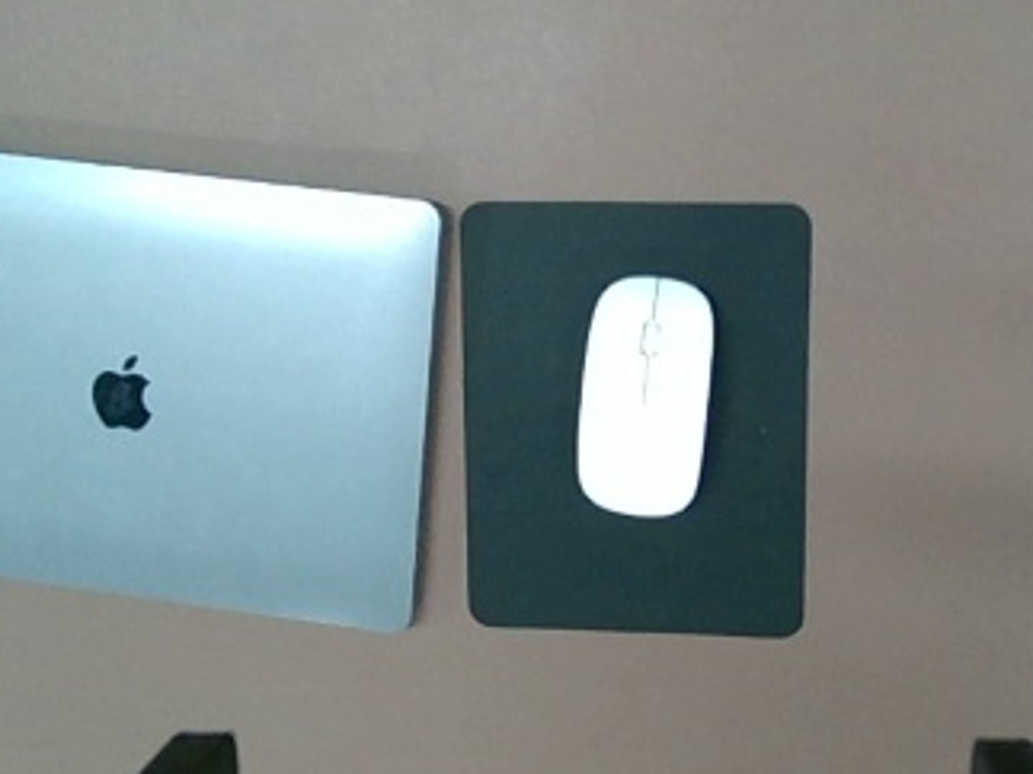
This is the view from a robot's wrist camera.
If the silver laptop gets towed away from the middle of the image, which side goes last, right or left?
right
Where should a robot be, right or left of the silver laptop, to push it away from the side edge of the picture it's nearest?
left
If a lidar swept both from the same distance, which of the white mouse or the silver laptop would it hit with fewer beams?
the white mouse
